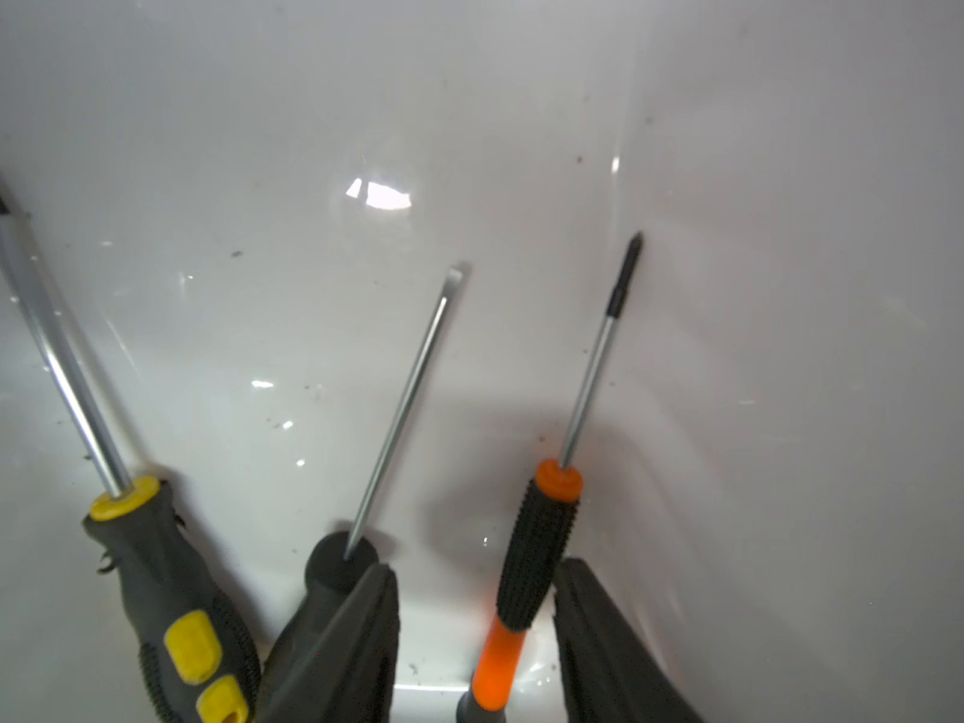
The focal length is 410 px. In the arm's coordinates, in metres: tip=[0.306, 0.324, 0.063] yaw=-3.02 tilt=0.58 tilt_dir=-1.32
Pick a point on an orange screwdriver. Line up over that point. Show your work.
Orange screwdriver: pixel (534, 564)
Spot straight below the gripper: (484, 548)
Gap right in the image ~ 0.013 m
Gap up in the image ~ 0.000 m
Image right, in the arm's axes = (cos(yaw), sin(yaw)) = (cos(-3.02), sin(-3.02)) = (-0.993, -0.121)
Image up, in the arm's axes = (-sin(yaw), cos(yaw)) = (0.121, -0.993)
Move = gap right * image right + gap up * image up = 0.013 * (-0.993, -0.121) + 0.000 * (0.121, -0.993) = (-0.013, -0.002) m
Target = tip + move = (0.306, 0.324) + (-0.013, -0.002) = (0.293, 0.322) m
Length of the move = sqrt((-0.013)**2 + (-0.002)**2) = 0.013 m
Lined up before moving (within 0.02 m)? 0.013 < 0.02, so yes
